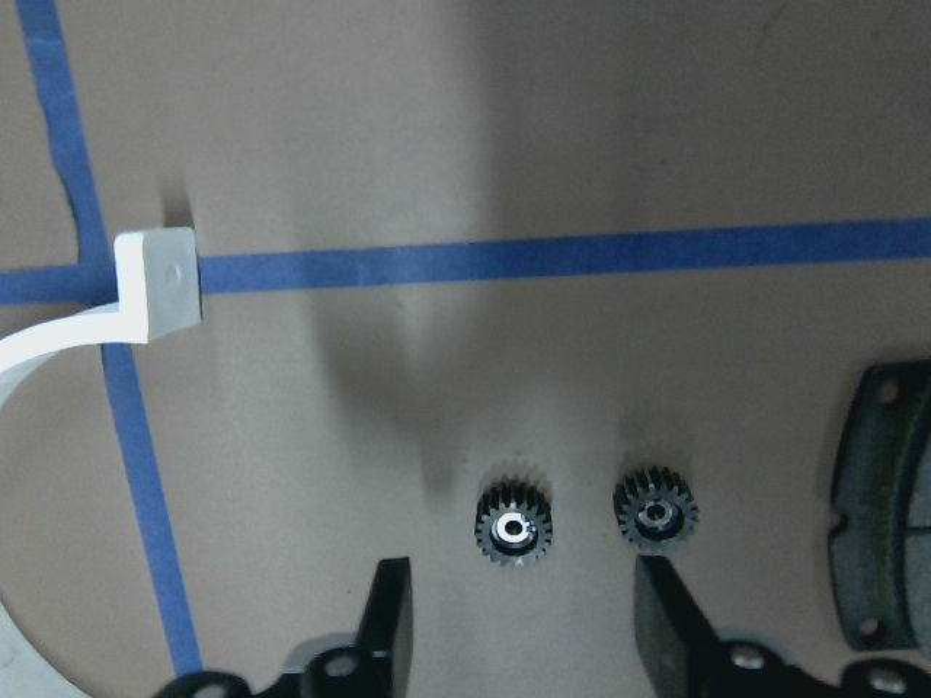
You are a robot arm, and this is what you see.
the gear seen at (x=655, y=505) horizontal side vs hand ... Right
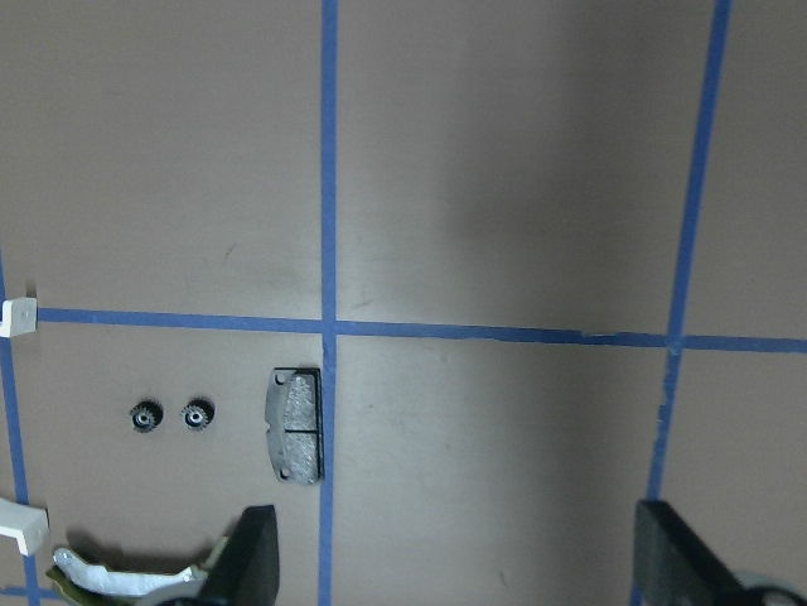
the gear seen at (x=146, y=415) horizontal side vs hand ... Left
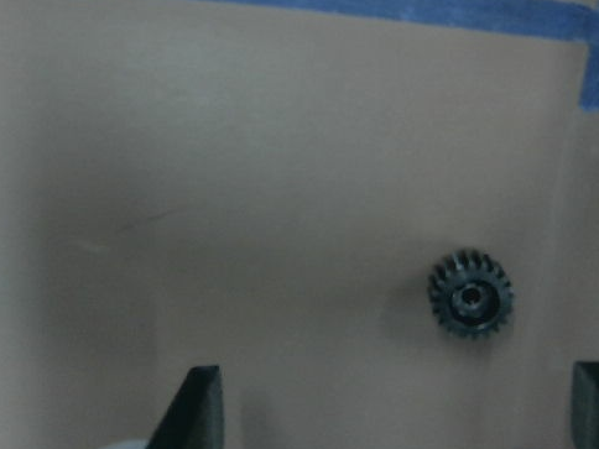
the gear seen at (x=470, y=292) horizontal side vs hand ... Right
